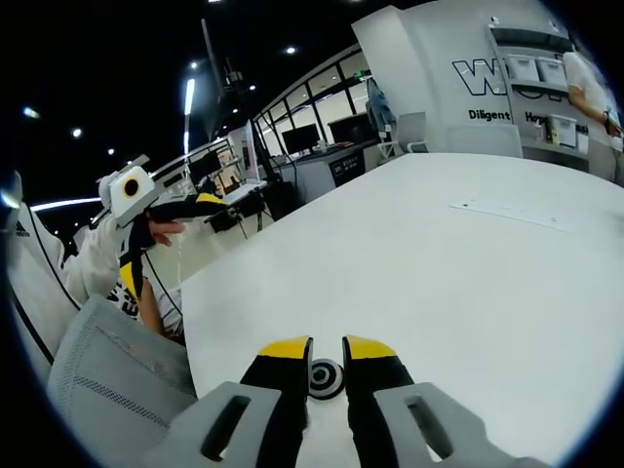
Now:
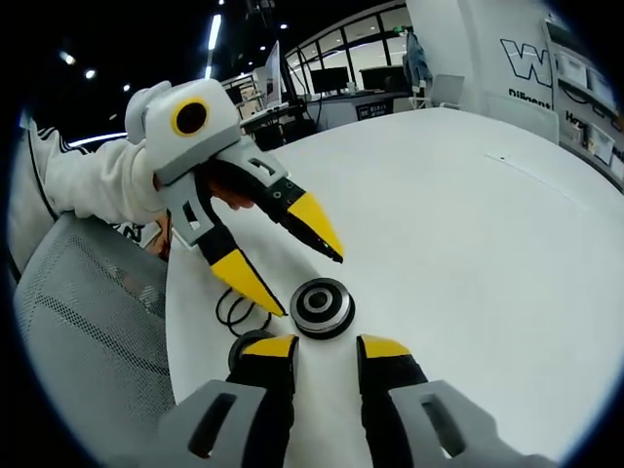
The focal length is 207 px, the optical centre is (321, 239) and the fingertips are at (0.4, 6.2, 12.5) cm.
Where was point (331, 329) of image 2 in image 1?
[330, 392]
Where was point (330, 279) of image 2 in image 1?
[325, 360]
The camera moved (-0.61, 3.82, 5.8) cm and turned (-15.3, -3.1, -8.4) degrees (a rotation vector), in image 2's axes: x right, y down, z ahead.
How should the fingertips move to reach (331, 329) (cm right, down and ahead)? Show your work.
In image 1: (330, 392)
Lens distortion: too large to triangulate
Estimated depth ~ 12.0 cm
Right of the camera ~ 0.6 cm
Down from the camera ~ 5.6 cm
From the fingertips = (right, down, depth) - fingertips = (0.6, 5.6, 12.0) - (0.4, 6.2, 12.5) = (0.2, -0.6, -0.5) cm
Is that point where the fingertips would close? yes
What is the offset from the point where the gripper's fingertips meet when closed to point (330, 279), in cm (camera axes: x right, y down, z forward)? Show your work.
In image 1: (325, 360)
Lens distortion: too large to triangulate
Estimated depth ~ 14.3 cm
Right of the camera = (x - centre x) * depth / focal length = (330 - 321) * 14.3 / 207 = 0.6 cm
Down from the camera = (y - centre y) * depth / focal length = (279 - 239) * 14.3 / 207 = 2.8 cm
From the fingertips = (right, down, depth) - fingertips = (0.6, 2.8, 14.3) - (0.4, 6.2, 12.5) = (0.2, -3.4, 1.8) cm
Is that point where the fingertips would close? no
